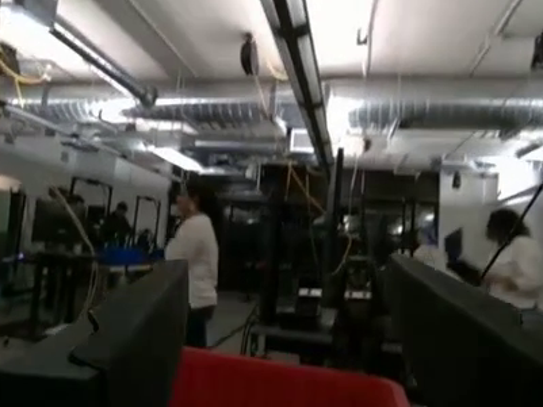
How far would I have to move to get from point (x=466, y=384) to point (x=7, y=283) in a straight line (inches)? approximately 250.9in
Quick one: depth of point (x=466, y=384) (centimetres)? approximately 7.6cm
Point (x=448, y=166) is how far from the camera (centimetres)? approximately 541.1cm
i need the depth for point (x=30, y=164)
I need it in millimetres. approximately 5517mm
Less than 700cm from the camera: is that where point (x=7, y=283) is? yes
